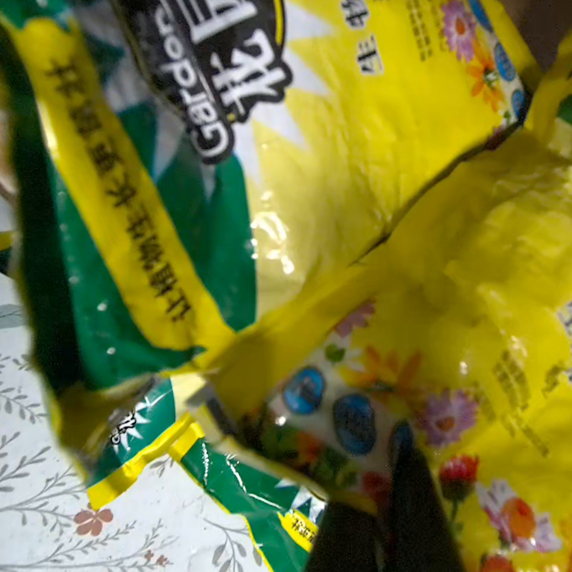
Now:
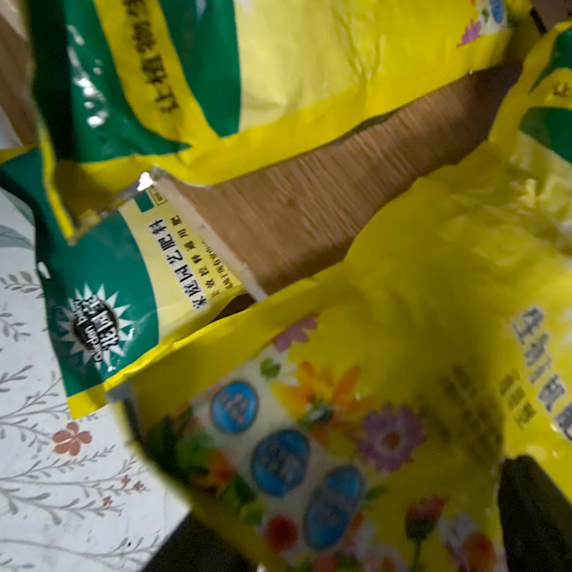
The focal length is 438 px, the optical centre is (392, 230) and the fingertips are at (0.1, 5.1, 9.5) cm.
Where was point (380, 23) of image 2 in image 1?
[399, 161]
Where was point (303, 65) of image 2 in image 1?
[321, 234]
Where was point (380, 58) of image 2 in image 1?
[400, 197]
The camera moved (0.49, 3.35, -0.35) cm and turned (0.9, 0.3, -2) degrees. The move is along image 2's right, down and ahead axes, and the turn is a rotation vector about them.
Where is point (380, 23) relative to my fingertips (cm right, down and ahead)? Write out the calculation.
In image 1: (399, 161)
Lens distortion: small
With the camera's turn undone = (399, 161) rotated by (-0.9, -0.3, 2) degrees = (399, 168)
Shift in y = 168 - 23 = 145 px
Pixels from centre = 168 - 230 = -62 px
Depth = (focal length · move down - pixels from centre · move ahead) / shift = (438 · 3.35 - (-62) · (-0.35)) / 145 = (1467.3 - 21.7) / 145 = 1445.6 / 145 = 10.0 cm
Right of the camera ≈ -0.3 cm
Down from the camera ≈ -4.4 cm
From the fingertips = (right, down, depth) - fingertips = (-0.3, -4.4, 10.0) - (0.1, 5.1, 9.5) = (-0.4, -9.5, 0.5) cm
Between the fingers? no
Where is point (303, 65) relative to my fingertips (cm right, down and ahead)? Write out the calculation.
In image 1: (321, 234)
Lens distortion: small
With the camera's turn undone = (321, 234) rotated by (-0.9, -0.3, 2) degrees = (318, 238)
Shift in y = 238 - 65 = 173 px
Pixels from centre = 238 - 230 = 8 px
Depth = (focal length · move down - pixels from centre · move ahead) / shift = (438 · 3.35 - 8 · (-0.35)) / 173 = (1467.3 - (-2.8)) / 173 = 1470.1 / 173 = 8.5 cm
Right of the camera ≈ -1.7 cm
Down from the camera ≈ -3.0 cm
From the fingertips = (right, down, depth) - fingertips = (-1.7, -3.0, 8.5) - (0.1, 5.1, 9.5) = (-1.8, -8.1, -1.0) cm
Between the fingers? no
